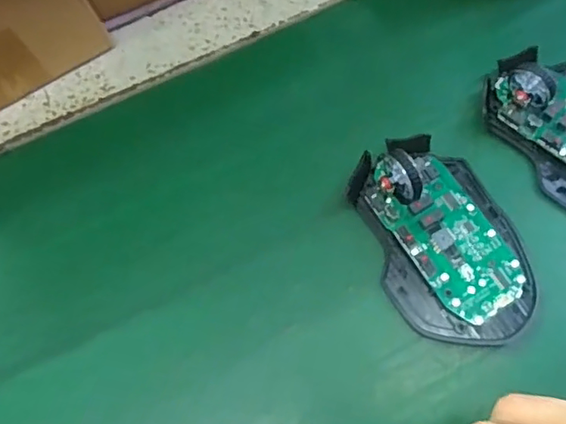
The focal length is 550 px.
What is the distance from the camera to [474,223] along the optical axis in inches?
11.27

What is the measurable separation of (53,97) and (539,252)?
29.8 centimetres

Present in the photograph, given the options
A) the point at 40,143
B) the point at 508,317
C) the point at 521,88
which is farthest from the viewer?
the point at 40,143

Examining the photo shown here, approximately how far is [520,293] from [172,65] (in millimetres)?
242

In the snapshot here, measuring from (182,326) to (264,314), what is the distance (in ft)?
0.146

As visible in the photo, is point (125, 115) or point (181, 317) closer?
point (181, 317)

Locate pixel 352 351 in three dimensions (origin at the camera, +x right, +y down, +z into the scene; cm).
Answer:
(3.7, 7.4, 29.3)

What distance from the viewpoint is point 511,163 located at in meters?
0.304

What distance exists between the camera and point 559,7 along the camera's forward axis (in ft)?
1.127

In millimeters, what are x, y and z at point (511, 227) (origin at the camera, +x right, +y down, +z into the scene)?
(122, 8, 289)

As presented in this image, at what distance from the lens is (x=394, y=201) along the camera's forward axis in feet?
0.962

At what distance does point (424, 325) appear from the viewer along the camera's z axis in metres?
0.277

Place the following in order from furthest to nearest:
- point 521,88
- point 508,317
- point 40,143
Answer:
point 40,143
point 521,88
point 508,317

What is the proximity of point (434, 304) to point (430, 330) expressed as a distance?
0.044 ft

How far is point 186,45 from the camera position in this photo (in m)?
0.353

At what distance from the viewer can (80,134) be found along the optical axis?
33.9 centimetres

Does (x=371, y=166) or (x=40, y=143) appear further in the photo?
(x=40, y=143)

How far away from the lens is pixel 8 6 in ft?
1.005

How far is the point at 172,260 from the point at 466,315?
0.524 ft

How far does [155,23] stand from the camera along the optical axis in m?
0.365

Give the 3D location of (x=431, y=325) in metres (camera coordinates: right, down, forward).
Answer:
(0.075, 0.057, 0.276)

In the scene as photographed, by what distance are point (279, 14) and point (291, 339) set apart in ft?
0.672

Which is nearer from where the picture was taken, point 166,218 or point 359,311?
point 359,311
